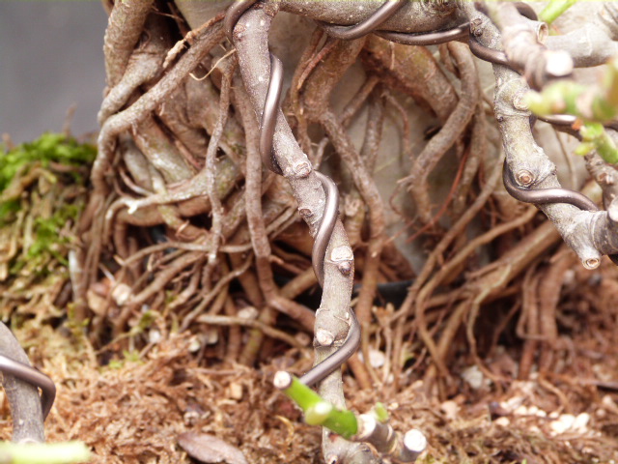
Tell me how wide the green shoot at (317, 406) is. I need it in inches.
0.2 inches, roughly.
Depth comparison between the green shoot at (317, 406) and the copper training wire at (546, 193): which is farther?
The copper training wire.
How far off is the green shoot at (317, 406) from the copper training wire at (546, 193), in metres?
roughly 0.075 metres
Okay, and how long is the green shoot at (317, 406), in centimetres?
It comes to about 2.0 centimetres.
